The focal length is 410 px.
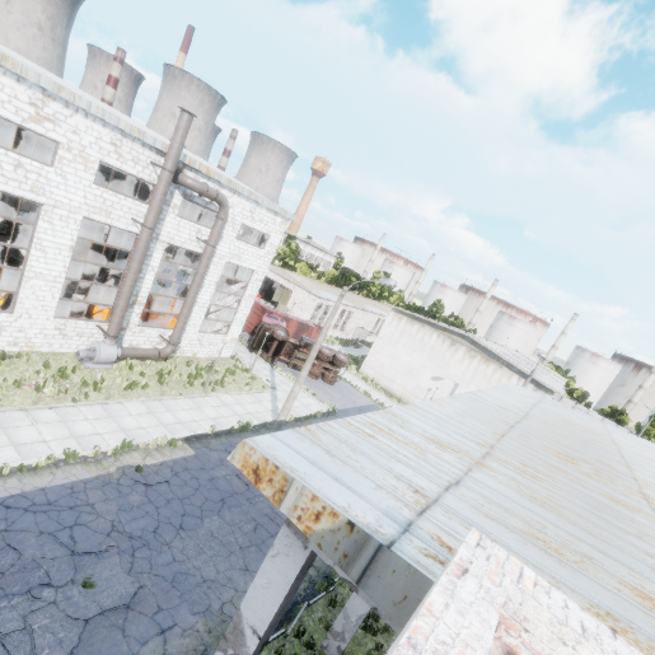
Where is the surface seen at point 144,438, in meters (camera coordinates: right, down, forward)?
(-7.79, 4.73, 16.54)

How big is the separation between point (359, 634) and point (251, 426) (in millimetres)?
11425

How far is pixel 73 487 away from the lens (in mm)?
12422

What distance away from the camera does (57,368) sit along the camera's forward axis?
18.4 metres

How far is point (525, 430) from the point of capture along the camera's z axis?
991cm

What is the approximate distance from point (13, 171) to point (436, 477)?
18.7 metres

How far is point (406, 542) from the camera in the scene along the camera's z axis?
318 centimetres

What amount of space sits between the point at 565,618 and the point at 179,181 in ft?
72.1

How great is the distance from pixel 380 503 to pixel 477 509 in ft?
4.49

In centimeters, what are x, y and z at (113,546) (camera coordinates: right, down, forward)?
(-625, 641, 1109)

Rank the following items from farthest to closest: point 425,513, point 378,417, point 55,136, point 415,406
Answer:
point 55,136
point 415,406
point 378,417
point 425,513

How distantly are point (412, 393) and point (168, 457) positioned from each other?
28.9m

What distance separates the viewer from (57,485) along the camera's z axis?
482 inches

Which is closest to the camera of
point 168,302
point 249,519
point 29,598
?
point 29,598

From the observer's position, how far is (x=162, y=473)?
49.2 feet

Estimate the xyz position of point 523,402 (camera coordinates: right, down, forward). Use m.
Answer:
(7.12, 2.81, 15.13)

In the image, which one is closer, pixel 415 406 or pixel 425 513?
pixel 425 513

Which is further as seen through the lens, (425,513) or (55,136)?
(55,136)

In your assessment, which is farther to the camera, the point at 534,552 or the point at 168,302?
the point at 168,302

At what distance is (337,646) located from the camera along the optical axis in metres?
11.0

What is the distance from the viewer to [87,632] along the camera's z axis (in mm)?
8726

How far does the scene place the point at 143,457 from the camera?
15386 millimetres

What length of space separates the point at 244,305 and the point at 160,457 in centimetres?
1485
